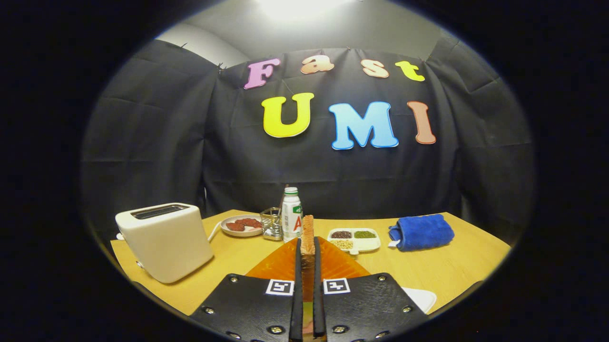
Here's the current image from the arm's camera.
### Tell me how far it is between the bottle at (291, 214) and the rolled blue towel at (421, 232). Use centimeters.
I'd say 38.0 centimeters.

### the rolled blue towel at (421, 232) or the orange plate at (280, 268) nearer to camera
I'd say the orange plate.

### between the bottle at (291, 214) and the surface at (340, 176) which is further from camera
That would be the surface at (340, 176).

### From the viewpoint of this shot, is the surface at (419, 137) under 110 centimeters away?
Yep.

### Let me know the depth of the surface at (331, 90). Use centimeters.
I'd estimate 77.9 centimeters.

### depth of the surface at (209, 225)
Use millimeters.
It's 506 millimeters away.

